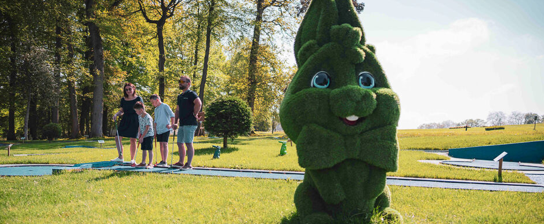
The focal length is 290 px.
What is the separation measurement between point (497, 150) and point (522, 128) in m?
22.7

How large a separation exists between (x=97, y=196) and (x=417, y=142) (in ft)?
61.7

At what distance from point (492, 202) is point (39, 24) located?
26.1 m

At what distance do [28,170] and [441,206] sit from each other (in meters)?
9.86

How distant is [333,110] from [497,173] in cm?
720

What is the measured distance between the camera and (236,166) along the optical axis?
8458 mm

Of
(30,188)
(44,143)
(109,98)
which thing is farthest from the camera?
(109,98)

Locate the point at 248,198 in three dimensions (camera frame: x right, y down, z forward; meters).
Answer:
(-0.40, 1.47, 4.94)

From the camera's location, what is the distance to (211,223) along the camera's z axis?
3.76 m

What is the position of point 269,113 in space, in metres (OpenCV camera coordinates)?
(-0.35, 0.22, 36.10)

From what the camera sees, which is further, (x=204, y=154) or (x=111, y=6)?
(x=111, y=6)

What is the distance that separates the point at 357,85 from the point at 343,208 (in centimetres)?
153

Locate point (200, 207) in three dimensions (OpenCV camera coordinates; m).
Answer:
(-1.09, 1.45, 4.36)

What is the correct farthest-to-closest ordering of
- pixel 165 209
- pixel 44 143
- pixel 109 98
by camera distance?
pixel 109 98 → pixel 44 143 → pixel 165 209

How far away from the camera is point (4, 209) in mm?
4157

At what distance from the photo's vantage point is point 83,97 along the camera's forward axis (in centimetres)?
2810

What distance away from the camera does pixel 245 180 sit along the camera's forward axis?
21.1 ft

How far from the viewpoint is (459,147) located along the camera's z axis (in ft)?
51.1

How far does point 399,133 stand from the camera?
29314 mm

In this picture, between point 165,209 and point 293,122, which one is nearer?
point 293,122

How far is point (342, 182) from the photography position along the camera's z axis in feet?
11.7

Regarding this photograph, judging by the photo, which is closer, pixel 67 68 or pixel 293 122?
pixel 293 122

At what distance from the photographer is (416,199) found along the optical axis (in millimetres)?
5018
